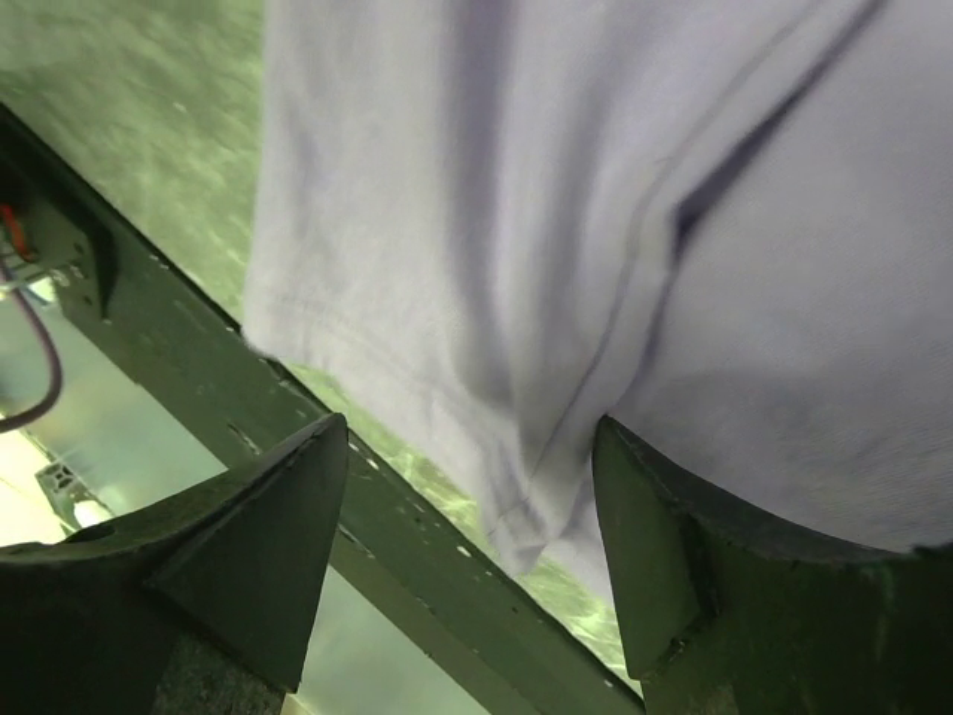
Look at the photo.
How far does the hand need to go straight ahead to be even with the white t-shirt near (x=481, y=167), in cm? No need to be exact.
4
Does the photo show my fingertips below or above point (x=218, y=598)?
above
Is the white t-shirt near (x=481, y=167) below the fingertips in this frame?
no
